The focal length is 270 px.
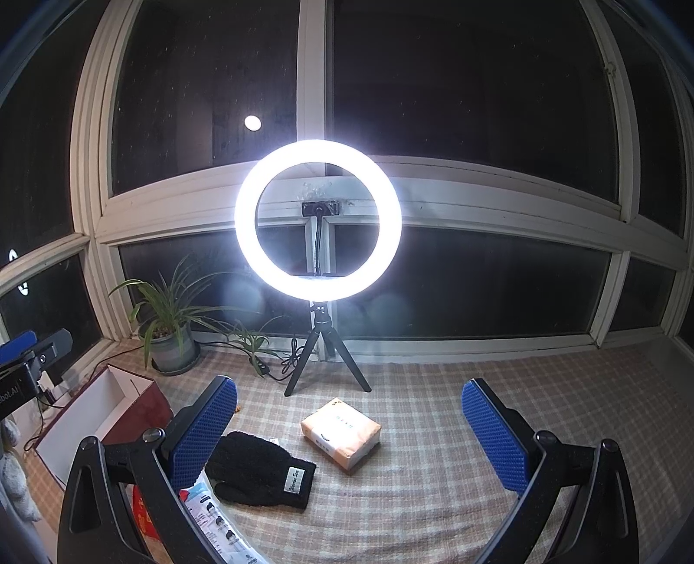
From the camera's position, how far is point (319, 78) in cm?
38.5

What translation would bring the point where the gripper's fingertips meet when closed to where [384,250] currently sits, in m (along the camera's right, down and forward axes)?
(0.053, -0.112, 0.267)

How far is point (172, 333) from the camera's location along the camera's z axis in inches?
20.65

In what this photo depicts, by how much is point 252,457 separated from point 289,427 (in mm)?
114

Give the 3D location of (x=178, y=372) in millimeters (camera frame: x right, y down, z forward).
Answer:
(-427, 182, 556)

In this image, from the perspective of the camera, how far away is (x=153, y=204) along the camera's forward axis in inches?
19.40

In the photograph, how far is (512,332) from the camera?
641 mm

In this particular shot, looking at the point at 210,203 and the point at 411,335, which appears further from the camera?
the point at 411,335

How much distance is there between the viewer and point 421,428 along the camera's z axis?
0.43m

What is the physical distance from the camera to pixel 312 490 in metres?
0.33

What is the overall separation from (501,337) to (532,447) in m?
0.69

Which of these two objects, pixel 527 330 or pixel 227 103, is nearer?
pixel 227 103

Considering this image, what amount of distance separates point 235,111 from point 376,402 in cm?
68.2

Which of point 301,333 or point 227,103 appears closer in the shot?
point 227,103

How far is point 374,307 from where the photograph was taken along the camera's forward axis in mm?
636

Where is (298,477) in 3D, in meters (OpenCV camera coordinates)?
(-0.072, 0.256, 0.322)

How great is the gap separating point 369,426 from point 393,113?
1.941 feet

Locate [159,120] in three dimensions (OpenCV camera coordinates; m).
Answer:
(-0.470, -0.448, 0.426)

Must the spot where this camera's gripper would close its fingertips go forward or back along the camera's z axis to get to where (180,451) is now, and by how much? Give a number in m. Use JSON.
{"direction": "back", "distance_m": 0.068}

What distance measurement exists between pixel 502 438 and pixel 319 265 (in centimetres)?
47.7

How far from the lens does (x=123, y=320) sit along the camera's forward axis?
660mm

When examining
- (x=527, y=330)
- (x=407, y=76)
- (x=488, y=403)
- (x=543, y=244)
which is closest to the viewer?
(x=488, y=403)

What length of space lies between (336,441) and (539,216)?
23.41 inches

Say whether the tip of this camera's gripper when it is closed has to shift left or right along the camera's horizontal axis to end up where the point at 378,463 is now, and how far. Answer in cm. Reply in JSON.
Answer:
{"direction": "right", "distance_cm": 4.7}

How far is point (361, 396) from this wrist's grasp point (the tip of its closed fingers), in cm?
42.6

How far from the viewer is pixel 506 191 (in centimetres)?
43.9

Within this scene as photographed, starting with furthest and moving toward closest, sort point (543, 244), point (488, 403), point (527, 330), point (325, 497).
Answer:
1. point (527, 330)
2. point (543, 244)
3. point (325, 497)
4. point (488, 403)
